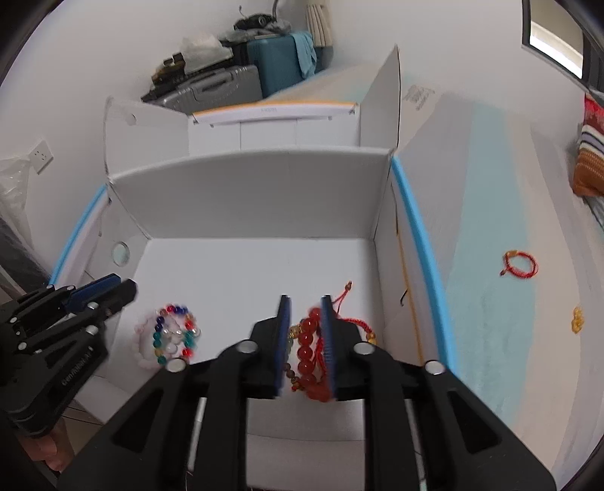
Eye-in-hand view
How far away from the viewer does the spot at (292, 295) sit? Use a full sentence.
Answer: Looking through the camera, the spot at (292, 295) is about 23.4cm away.
How far off is the spot at (151, 341) from whoever took this picture? Use a full sentence.
Answer: The spot at (151, 341) has a depth from the camera of 20.3cm.
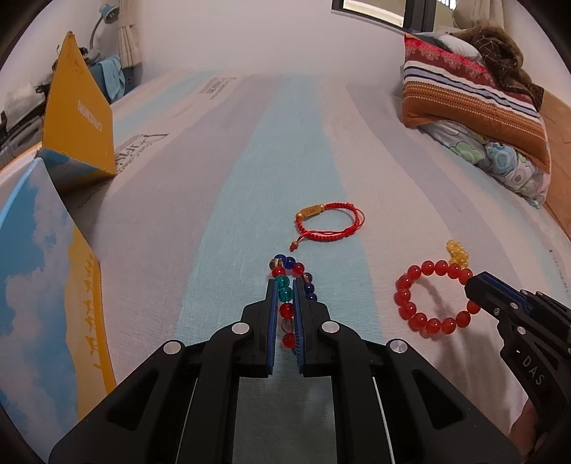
How far away from the viewer does the spot at (221, 264) sit? Use a full sentence.
Answer: Looking through the camera, the spot at (221, 264) is about 17.2cm away.
How far off is the spot at (243, 133) from whoever took this picture? Use a full sentence.
Answer: The spot at (243, 133) has a depth from the camera of 38.0cm.
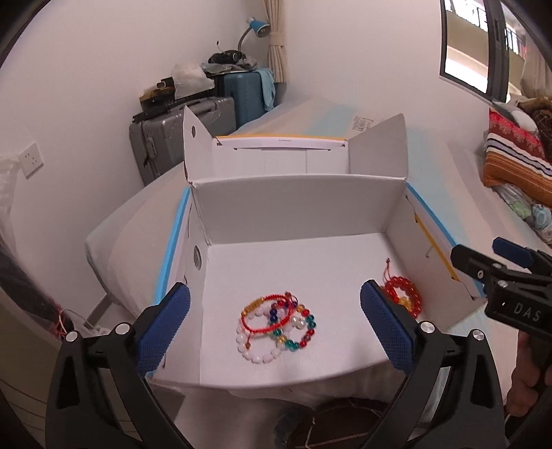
How far away from the viewer does the spot at (322, 97) sit? Use a full sentence.
Answer: Looking through the camera, the spot at (322, 97) is about 111.8cm away.
How far off is the spot at (135, 81) from whoever took this picture? Use a full sentence.
Answer: The spot at (135, 81) has a depth from the camera of 57.6cm.
